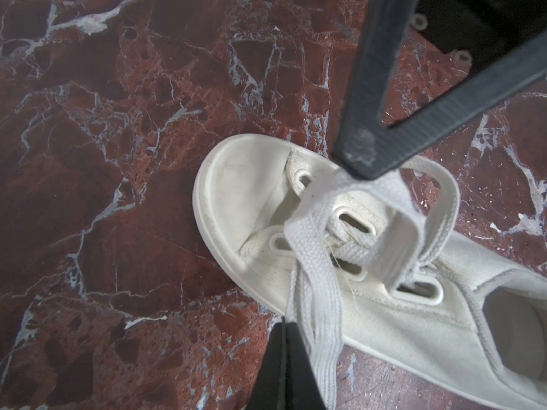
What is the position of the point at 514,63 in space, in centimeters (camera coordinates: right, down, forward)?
(6.1, -3.4, 5.5)

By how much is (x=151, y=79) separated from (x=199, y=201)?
137mm

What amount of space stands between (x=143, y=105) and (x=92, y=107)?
1.54 inches

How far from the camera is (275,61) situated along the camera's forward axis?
0.711 feet

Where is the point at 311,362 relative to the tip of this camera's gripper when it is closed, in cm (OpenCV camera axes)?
(1.3, 1.6, 0.9)

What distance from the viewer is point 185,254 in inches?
6.83

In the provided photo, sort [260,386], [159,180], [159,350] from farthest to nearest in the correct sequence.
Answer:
[159,180] > [159,350] > [260,386]

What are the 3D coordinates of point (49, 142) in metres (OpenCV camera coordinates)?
(-0.174, -0.045, 0.190)

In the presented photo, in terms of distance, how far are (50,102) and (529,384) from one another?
34.5 cm

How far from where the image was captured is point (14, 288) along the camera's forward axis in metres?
0.17

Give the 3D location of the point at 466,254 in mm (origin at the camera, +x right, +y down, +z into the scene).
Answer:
(94, 22, 106)

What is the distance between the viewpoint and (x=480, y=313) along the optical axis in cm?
9.1

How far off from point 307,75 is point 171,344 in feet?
0.76

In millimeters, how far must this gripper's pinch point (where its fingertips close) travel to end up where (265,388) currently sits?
32

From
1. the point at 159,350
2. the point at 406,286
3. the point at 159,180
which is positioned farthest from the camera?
the point at 159,180

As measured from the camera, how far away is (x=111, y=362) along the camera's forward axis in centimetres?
15.7

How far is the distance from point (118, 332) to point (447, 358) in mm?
192

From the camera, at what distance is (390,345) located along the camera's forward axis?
0.12 meters

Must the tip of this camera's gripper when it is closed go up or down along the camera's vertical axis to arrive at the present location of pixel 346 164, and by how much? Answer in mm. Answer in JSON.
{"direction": "up", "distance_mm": 62}

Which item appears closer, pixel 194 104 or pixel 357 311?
pixel 357 311

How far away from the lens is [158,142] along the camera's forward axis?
193mm

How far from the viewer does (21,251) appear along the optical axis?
17.1cm

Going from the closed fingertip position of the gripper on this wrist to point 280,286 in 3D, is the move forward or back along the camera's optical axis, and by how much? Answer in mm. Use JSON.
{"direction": "forward", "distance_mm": 35}

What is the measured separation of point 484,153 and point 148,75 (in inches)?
12.25

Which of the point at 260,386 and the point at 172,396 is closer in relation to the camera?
the point at 260,386

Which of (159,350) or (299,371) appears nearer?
(299,371)

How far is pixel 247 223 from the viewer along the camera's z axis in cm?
13.1
